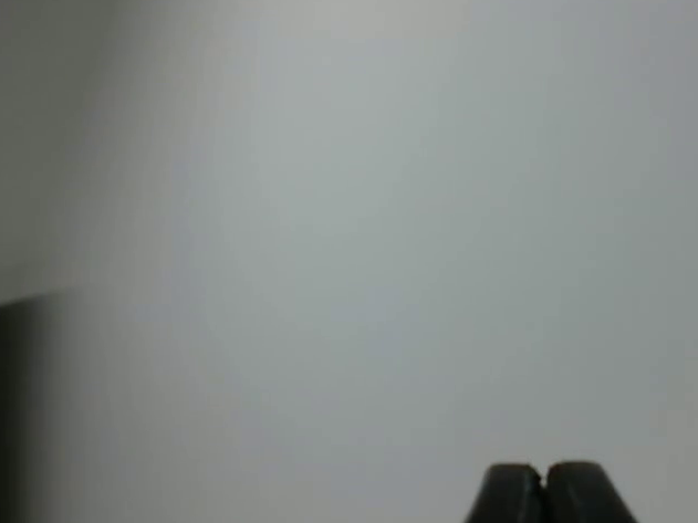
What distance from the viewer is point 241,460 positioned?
1.117ft

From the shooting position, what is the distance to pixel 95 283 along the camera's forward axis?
16.41 inches

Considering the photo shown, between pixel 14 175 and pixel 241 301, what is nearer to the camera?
pixel 241 301

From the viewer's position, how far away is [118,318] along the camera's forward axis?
0.40 m

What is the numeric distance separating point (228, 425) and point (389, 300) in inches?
3.13

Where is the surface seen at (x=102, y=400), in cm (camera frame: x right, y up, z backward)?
(-9.2, -5.3, -40.2)

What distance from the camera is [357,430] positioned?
307mm

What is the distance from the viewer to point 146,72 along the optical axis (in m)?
0.41

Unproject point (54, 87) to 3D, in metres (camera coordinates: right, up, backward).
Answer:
(-0.123, 0.074, -0.456)

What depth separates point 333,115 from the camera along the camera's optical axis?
33.6 cm

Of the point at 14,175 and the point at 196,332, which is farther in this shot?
the point at 14,175

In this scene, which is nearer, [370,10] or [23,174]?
[370,10]

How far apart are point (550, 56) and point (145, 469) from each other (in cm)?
20.8

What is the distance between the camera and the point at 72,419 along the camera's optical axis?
1.357ft

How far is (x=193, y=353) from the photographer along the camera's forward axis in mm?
367

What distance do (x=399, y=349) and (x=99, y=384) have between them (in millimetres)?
153

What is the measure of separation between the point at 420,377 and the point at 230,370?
8.4 centimetres

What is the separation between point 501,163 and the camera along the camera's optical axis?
0.936ft

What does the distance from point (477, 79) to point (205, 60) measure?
130mm

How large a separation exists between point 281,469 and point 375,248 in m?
0.08

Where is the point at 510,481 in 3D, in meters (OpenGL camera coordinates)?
(0.017, -0.024, -0.107)
